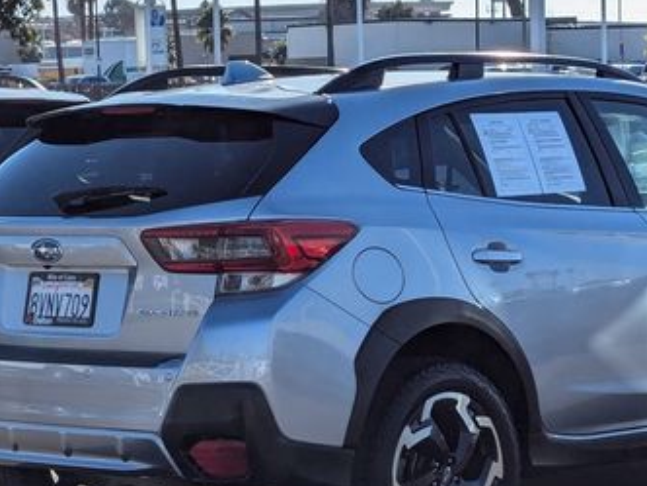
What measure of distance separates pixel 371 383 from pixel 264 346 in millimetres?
385

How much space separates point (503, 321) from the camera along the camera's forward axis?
19.9ft

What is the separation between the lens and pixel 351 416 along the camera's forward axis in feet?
18.4

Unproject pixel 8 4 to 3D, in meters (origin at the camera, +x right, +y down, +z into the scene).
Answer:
(-5.50, -4.16, 32.60)

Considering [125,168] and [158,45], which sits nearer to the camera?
[125,168]

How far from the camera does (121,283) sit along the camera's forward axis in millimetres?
5765

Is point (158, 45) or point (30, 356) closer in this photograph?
point (30, 356)

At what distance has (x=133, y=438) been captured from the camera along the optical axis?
5.62 meters

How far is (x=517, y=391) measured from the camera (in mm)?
6238

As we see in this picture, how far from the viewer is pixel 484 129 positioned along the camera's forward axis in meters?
6.43

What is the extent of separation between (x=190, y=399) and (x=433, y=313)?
846mm

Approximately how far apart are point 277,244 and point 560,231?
4.03 feet

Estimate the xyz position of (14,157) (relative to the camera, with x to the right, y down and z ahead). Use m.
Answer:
(-1.09, -0.30, 6.54)

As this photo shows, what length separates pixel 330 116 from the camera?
6014mm

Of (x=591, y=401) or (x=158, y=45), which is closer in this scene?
(x=591, y=401)

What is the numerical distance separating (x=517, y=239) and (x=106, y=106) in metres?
1.46

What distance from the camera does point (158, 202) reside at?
229 inches

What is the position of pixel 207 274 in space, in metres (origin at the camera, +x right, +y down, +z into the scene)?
(-0.35, 0.10, 5.60)

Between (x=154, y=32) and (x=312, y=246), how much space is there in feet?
109

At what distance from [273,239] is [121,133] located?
88cm

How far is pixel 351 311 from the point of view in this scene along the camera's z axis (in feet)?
18.5
